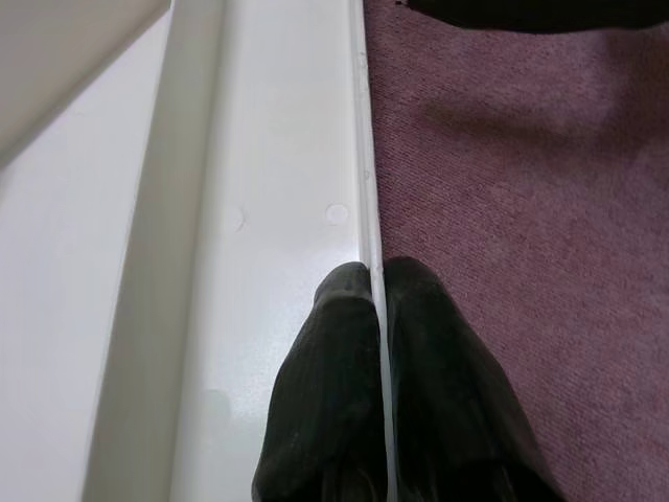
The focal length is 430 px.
The z-distance from the camera to the point at [489, 315] is 126 mm.
The z-distance from the camera to the point at [582, 295] is 127 mm.
The z-distance from the camera to the point at [491, 192] is 143 mm.
